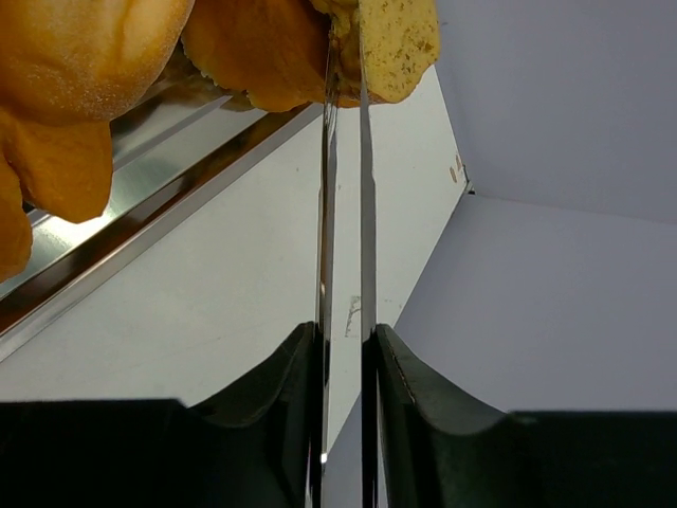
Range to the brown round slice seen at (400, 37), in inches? roughly 7.8 in
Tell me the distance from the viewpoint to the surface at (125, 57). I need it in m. roughly 0.138 m
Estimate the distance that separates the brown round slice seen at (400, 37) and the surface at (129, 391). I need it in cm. roughly 24.9 cm
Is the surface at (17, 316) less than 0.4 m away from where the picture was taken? yes
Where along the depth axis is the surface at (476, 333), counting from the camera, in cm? roughly 50.9 cm
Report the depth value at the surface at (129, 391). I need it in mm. roughly 250 mm
